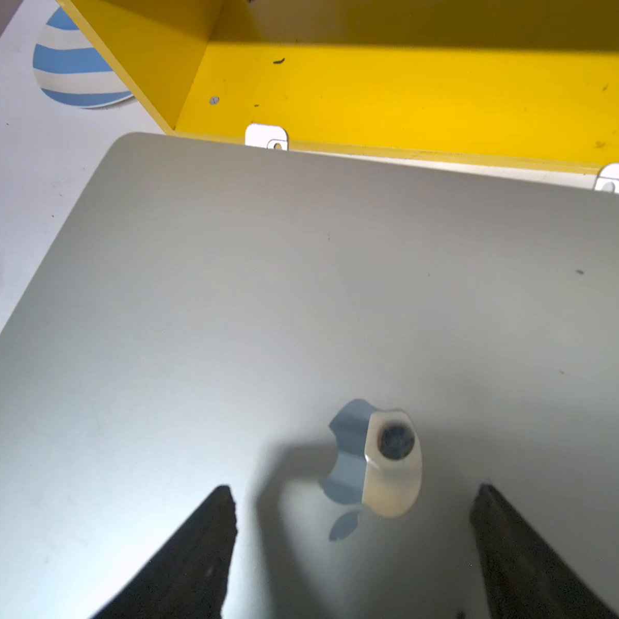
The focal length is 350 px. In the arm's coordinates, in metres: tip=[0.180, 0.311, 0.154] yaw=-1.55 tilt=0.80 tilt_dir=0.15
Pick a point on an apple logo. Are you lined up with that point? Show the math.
Apple logo: at (347, 460)
Where the gripper would land, going straight down: (360, 498)
Offset right in the image ≈ -0.004 m
Offset up in the image ≈ 0.009 m
Image right, in the arm's axes = (cos(yaw), sin(yaw)) = (cos(-1.55), sin(-1.55)) = (0.021, -1.000)
Image up, in the arm's axes = (-sin(yaw), cos(yaw)) = (1.000, 0.021)
Move = offset right × image right + offset up × image up = -0.004 × (0.021, -1.000) + 0.009 × (1.000, 0.021) = (0.009, 0.004) m
Goal = tip + move = (0.180, 0.311) + (0.009, 0.004) = (0.189, 0.315) m
Length of the move = √(0.009² + 0.004²) = 0.010 m
Lined up (within 0.02 m)? 0.010 < 0.02, so yes
